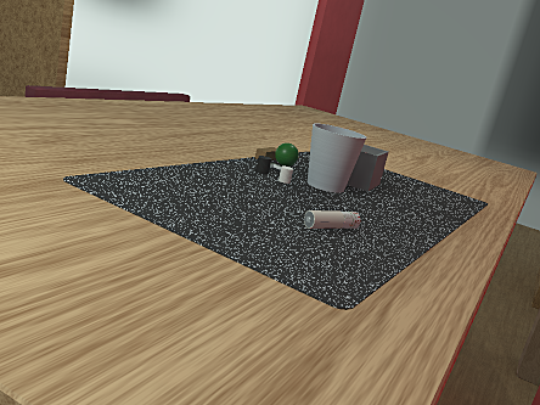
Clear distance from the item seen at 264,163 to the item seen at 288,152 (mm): 61
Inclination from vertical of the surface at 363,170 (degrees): 0
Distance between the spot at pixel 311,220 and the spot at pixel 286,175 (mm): 195
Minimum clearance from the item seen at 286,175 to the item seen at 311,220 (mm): 163
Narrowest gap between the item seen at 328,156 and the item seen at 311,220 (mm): 147
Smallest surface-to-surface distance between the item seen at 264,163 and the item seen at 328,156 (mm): 58
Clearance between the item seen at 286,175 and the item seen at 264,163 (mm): 24
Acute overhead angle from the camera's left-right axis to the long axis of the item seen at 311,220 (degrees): 30
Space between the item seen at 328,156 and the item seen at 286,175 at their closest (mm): 30
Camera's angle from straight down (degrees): 74
